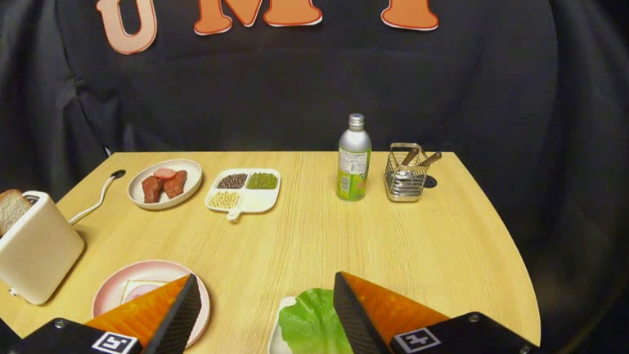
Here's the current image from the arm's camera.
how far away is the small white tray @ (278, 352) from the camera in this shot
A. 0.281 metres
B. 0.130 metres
A. 0.281 metres

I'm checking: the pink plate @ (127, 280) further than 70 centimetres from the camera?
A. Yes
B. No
B. No

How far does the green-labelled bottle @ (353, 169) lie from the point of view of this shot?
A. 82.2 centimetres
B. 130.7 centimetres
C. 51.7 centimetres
C. 51.7 centimetres

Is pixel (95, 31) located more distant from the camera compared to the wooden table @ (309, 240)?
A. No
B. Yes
B. Yes

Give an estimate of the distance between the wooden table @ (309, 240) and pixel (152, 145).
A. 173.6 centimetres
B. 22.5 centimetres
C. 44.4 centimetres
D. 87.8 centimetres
D. 87.8 centimetres

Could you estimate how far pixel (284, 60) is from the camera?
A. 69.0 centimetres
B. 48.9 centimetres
A. 69.0 centimetres

